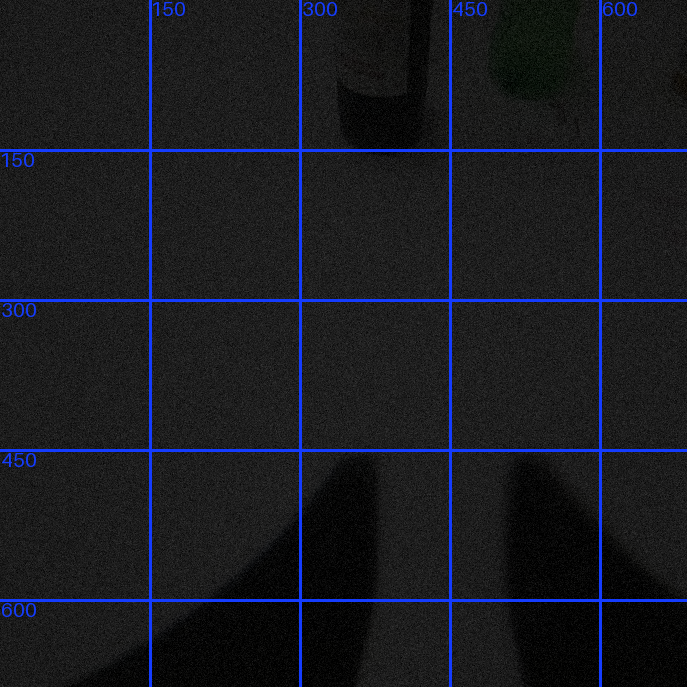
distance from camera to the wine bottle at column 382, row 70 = 44.1 cm.
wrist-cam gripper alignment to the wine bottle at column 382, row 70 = Left 3.4 cm, then up 6.7 cm.
